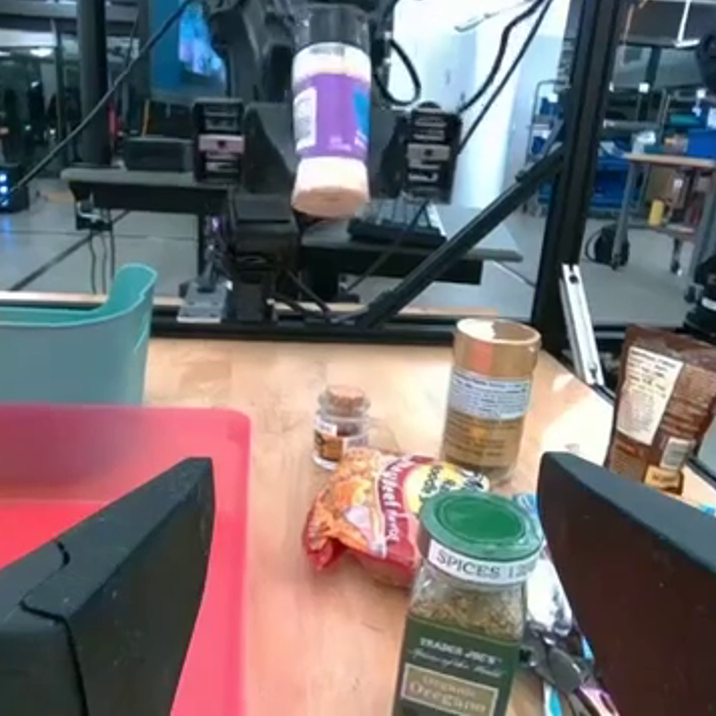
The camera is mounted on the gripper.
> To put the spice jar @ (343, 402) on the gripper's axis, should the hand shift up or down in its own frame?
down
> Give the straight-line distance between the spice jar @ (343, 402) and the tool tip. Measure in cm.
38.0 cm
